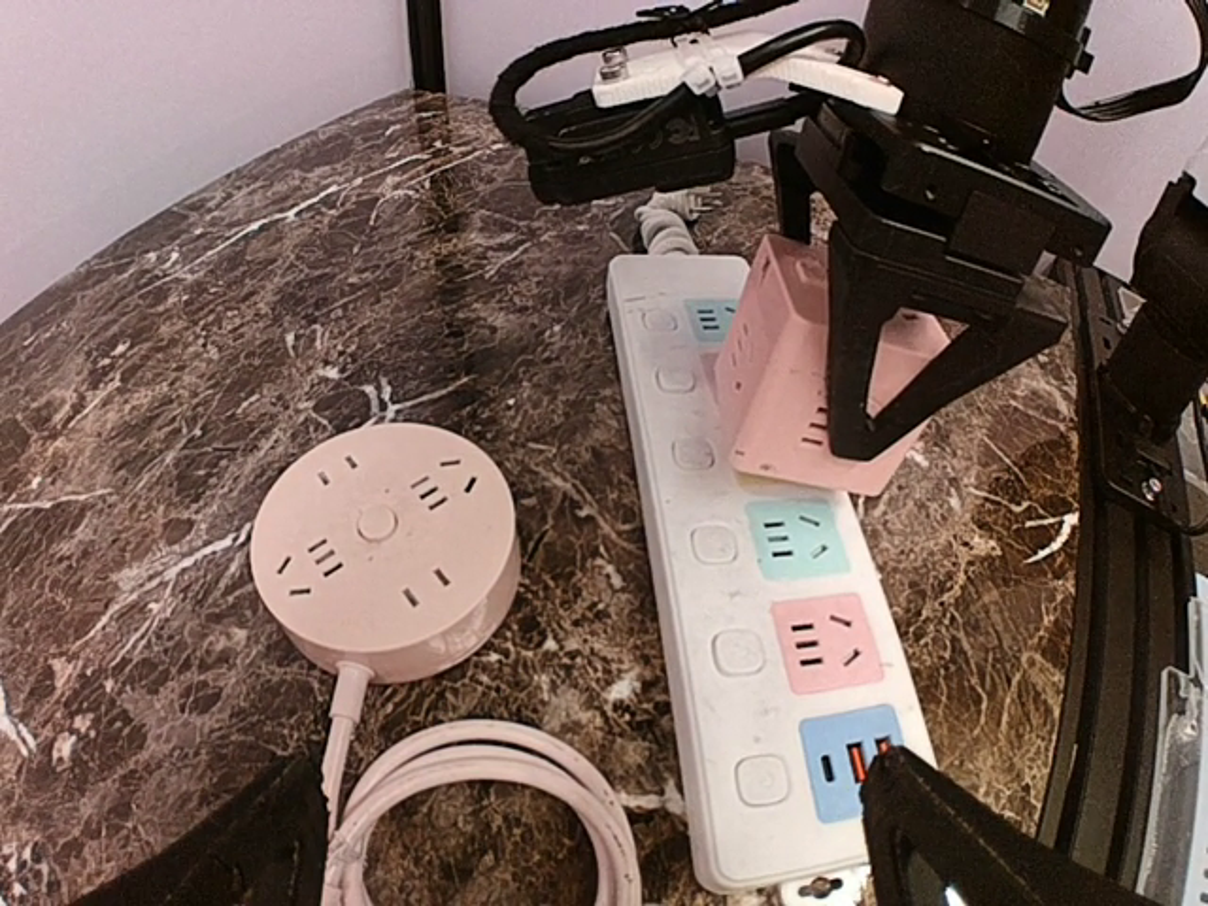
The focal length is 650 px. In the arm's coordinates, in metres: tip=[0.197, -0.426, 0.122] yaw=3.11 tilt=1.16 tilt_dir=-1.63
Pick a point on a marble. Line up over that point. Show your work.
Marble: pixel (374, 274)
Going straight down, the gripper lands at: (584, 868)
Gap right in the image ≈ -0.131 m
Gap up in the image ≈ 0.316 m
Image right, in the arm's axes = (cos(yaw), sin(yaw)) = (cos(3.11), sin(3.11)) = (-1.000, 0.032)
Image up, in the arm's axes = (-sin(yaw), cos(yaw)) = (-0.032, -1.000)
Move = gap right * image right + gap up * image up = -0.131 * (-1.000, 0.032) + 0.316 * (-0.032, -1.000) = (0.121, -0.320) m
Goal = tip + move = (0.197, -0.426) + (0.121, -0.320) = (0.318, -0.746) m
Length of the move = sqrt(0.121^2 + (-0.320)^2) = 0.342 m
Lined up before the move (within 0.02 m)? 0.342 >= 0.02, so no
